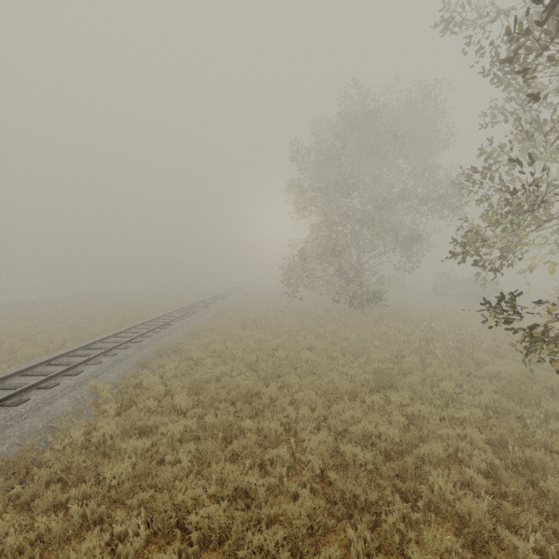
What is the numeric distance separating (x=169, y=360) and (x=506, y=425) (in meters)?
12.0

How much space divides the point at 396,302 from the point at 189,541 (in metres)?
30.4

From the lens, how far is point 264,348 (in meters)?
13.4

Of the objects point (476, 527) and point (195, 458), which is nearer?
point (476, 527)

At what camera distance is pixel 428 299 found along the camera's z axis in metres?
33.5

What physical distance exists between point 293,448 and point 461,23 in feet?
38.9

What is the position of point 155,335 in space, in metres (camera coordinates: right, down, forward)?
(-6.92, 3.15, 15.64)

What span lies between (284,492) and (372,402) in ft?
15.0

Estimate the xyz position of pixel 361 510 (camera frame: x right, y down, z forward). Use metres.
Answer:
(1.42, 4.01, 4.85)

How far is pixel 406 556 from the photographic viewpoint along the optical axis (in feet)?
13.3

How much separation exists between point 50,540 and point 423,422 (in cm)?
770

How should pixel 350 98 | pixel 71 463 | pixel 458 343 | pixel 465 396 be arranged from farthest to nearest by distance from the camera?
pixel 350 98, pixel 458 343, pixel 465 396, pixel 71 463

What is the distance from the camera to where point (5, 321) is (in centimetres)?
2092

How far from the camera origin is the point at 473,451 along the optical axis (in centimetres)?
635

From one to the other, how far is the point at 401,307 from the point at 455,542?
950 inches

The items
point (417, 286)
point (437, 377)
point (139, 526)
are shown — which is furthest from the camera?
point (417, 286)

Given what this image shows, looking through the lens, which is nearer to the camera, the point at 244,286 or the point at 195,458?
the point at 195,458

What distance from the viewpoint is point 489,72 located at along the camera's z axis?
24.1ft

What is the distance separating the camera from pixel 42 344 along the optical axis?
51.2 ft

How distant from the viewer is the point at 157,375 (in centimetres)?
1096

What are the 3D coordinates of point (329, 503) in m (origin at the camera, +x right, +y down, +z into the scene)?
(0.93, 4.15, 5.18)

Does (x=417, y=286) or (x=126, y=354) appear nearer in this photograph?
(x=126, y=354)
